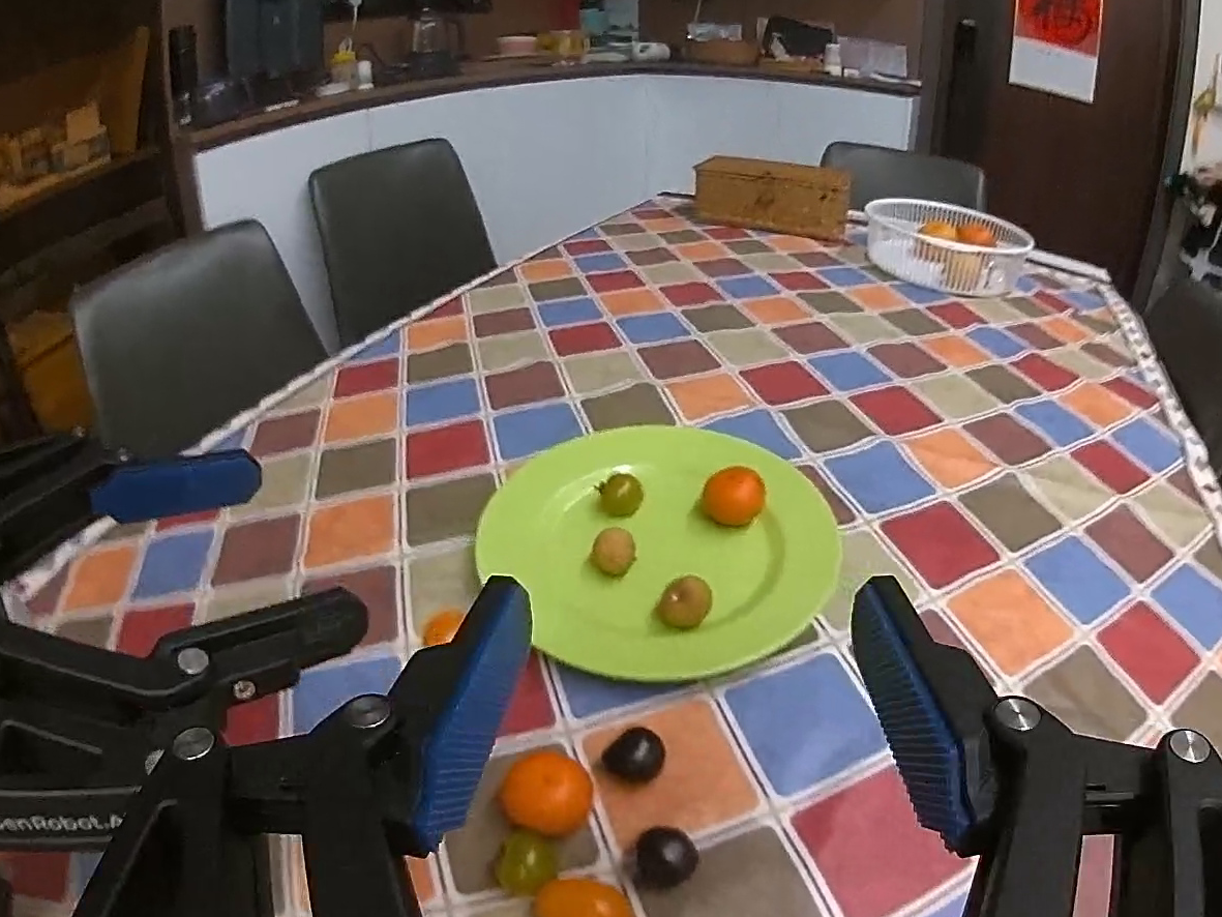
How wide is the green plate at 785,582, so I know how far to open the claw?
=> 0.219 m.
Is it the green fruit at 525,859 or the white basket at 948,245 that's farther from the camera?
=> The white basket.
